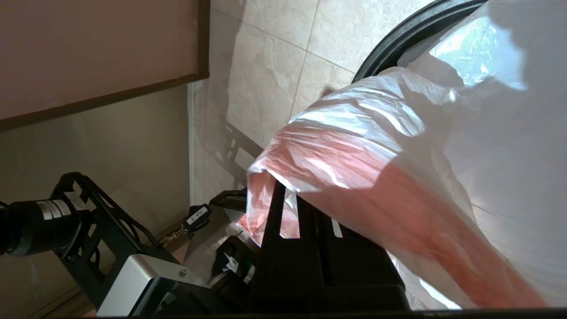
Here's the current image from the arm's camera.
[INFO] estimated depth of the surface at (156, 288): 42 cm.
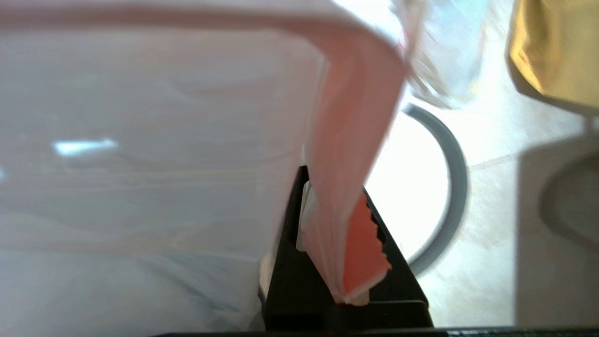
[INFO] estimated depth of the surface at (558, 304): 42 cm.
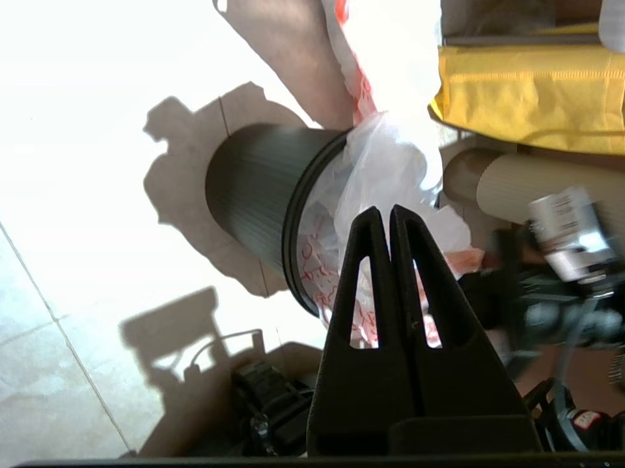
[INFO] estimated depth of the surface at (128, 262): 62 cm.
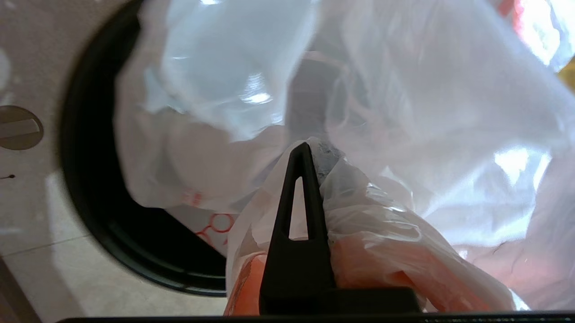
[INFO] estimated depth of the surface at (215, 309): 61 cm.
